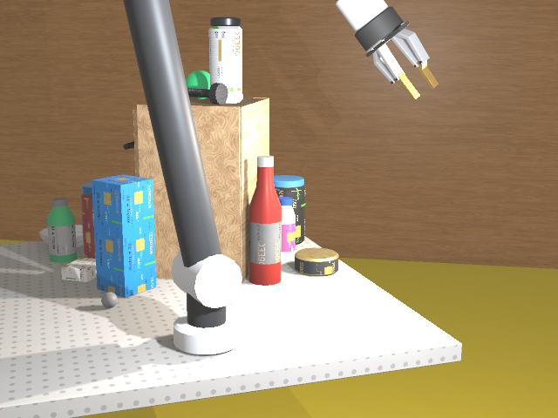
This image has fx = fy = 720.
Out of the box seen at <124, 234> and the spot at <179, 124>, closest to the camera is the spot at <179, 124>.
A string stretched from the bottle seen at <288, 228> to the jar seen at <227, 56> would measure 0.37 metres.
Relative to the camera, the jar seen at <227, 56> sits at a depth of 1.29 metres.
